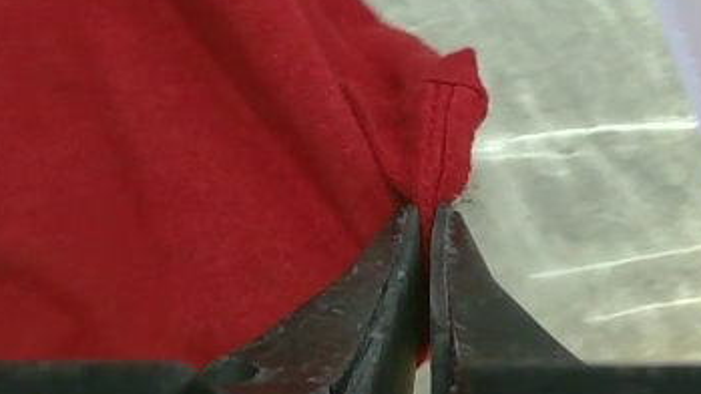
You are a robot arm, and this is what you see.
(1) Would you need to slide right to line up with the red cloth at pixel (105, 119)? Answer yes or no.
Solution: no
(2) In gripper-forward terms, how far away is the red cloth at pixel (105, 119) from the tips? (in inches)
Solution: 1.7
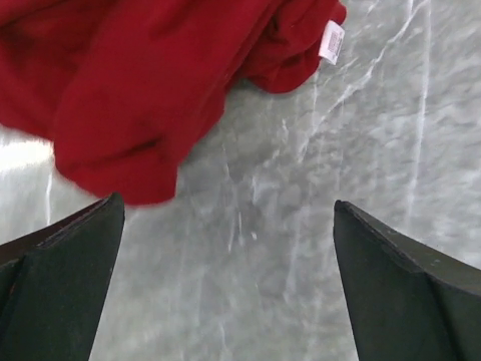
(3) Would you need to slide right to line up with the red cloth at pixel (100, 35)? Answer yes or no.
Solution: no
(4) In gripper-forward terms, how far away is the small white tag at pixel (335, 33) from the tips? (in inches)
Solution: 6.5
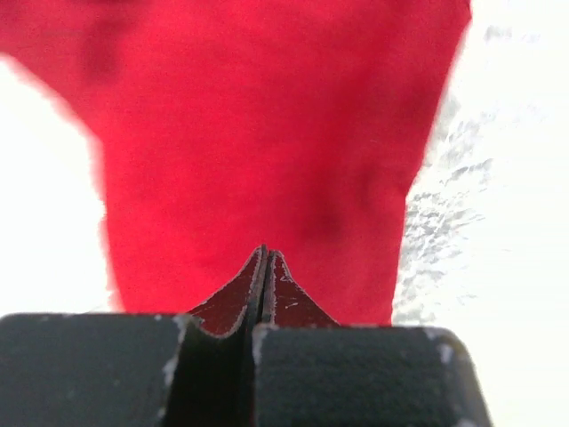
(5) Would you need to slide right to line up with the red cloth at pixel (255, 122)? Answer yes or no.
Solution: no
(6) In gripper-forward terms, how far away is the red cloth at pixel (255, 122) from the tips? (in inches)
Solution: 3.9
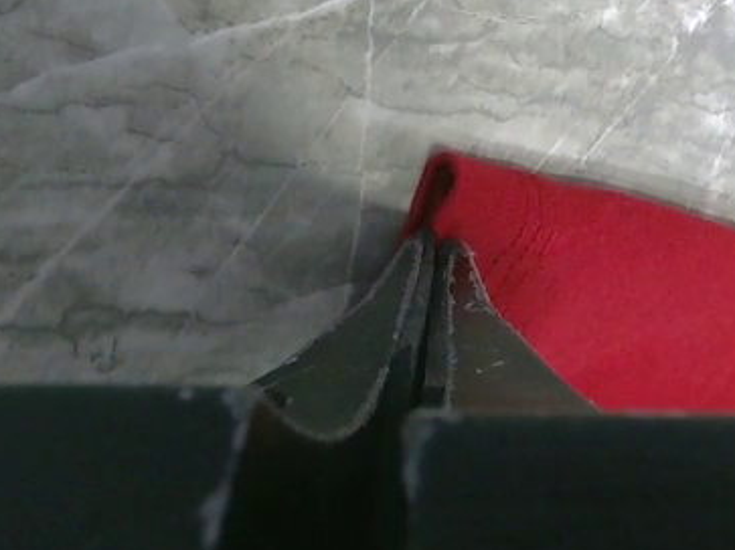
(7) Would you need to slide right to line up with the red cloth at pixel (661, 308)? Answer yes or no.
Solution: yes
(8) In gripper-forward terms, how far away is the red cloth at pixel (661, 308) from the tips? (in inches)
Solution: 0.9
